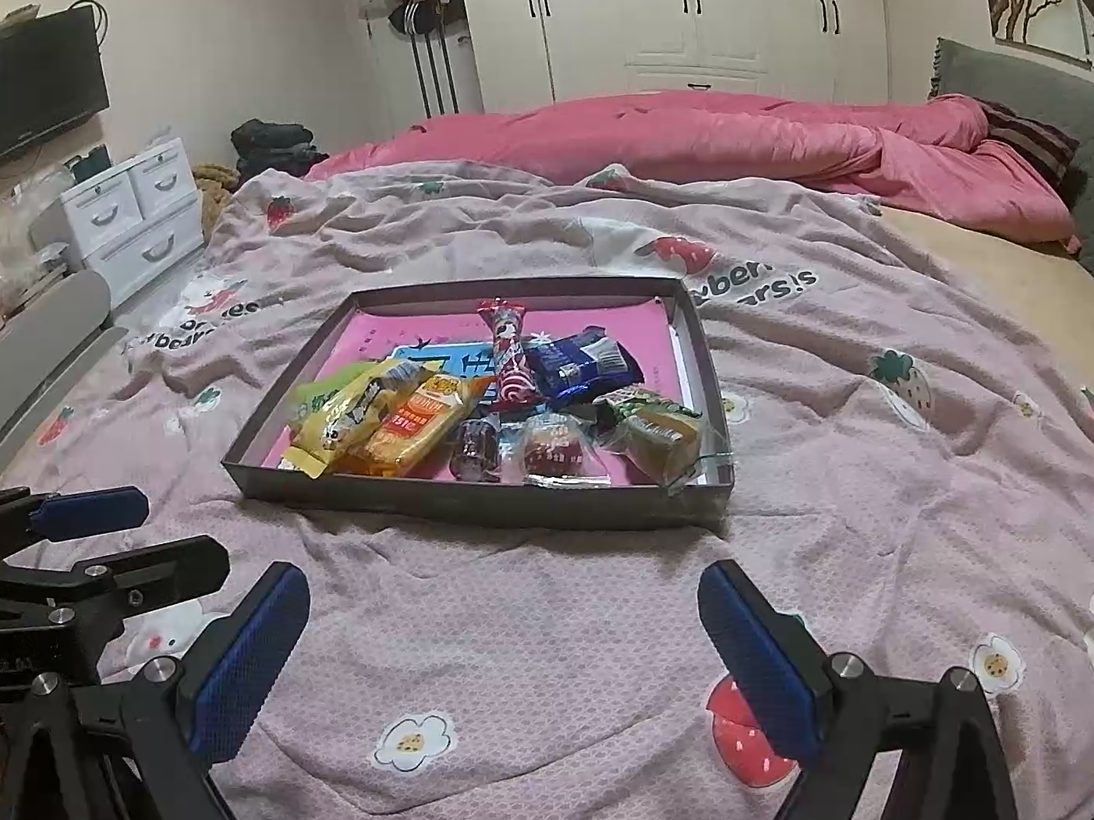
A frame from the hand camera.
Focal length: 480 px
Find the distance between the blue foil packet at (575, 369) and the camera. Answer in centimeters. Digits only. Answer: 28.8
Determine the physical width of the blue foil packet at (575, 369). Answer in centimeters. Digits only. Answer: 6.1
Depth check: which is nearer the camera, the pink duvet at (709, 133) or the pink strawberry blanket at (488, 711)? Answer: pink strawberry blanket
